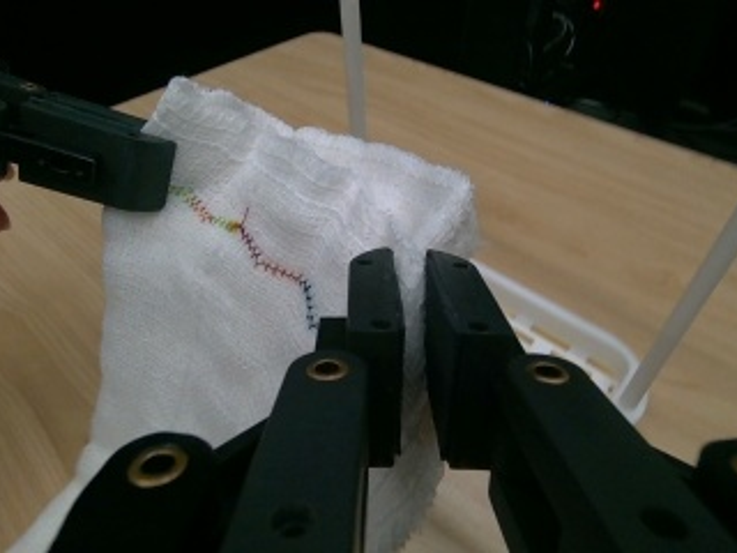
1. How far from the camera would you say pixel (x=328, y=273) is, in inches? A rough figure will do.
5 inches.
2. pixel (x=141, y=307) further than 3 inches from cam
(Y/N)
Y.
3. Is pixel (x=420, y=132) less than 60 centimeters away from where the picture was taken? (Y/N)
Y.
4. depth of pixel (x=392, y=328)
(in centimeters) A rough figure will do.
8 centimeters.
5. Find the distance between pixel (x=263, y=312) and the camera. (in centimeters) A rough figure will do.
14 centimeters.
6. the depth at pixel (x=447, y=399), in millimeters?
78 millimeters.
